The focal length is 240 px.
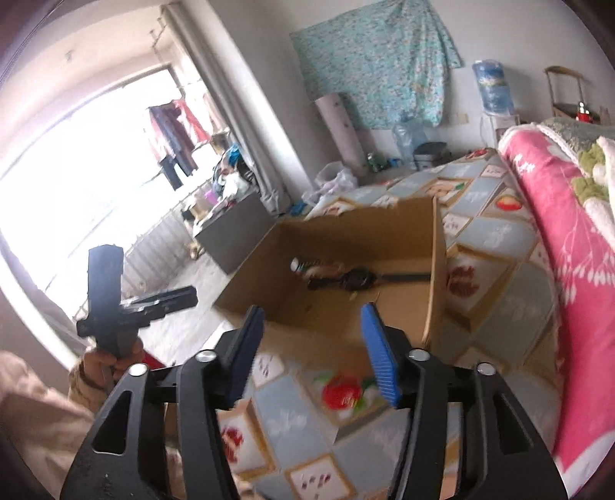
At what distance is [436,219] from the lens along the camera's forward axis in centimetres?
25.0

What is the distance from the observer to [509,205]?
316mm

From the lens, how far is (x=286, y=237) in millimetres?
469

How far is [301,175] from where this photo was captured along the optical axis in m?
1.868

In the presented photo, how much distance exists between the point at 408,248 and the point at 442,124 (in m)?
1.756

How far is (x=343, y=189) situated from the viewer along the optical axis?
171.8cm

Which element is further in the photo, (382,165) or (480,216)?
(382,165)

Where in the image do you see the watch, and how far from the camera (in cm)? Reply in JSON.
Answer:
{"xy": [359, 278], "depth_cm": 38.0}

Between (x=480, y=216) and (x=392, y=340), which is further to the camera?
(x=480, y=216)

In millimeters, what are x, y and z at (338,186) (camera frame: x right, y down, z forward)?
(183, -493, 1704)

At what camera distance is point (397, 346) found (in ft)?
0.263

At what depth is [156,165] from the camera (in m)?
2.002

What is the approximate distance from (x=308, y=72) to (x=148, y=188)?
1.963m

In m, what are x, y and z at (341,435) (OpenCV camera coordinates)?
(0.032, 0.209, 0.210)

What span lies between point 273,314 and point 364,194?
0.420 meters

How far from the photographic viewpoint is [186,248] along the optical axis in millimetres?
2368

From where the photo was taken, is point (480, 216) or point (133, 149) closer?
point (480, 216)

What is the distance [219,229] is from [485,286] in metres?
1.569

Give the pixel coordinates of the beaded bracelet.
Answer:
(308, 266)
